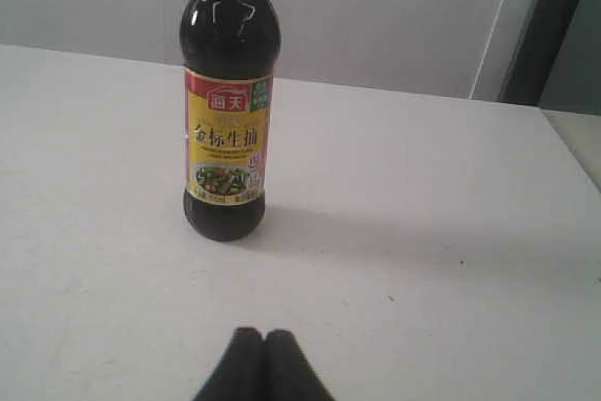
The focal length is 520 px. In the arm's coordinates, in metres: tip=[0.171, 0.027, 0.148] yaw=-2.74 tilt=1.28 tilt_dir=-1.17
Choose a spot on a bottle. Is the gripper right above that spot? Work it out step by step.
Bottle: at (230, 37)
Going straight down, the gripper lands: below the picture
Offset right in the picture ≈ -0.019 m
Offset up in the picture ≈ 0.240 m
Picture right, in the arm's axes = (cos(yaw), sin(yaw)) = (cos(-2.74), sin(-2.74)) = (-0.920, -0.391)
Picture up, in the arm's axes = (-sin(yaw), cos(yaw)) = (0.391, -0.920)
Move = offset right × picture right + offset up × picture up = -0.019 × (-0.920, -0.391) + 0.240 × (0.391, -0.920) = (0.111, -0.213) m
Goal = tip + move = (0.171, 0.027) + (0.111, -0.213) = (0.282, -0.186) m
Distance to move = √(0.111² + (-0.213)²) = 0.240 m
Lined up (within 0.02 m)? 0.240 ≥ 0.02, so no
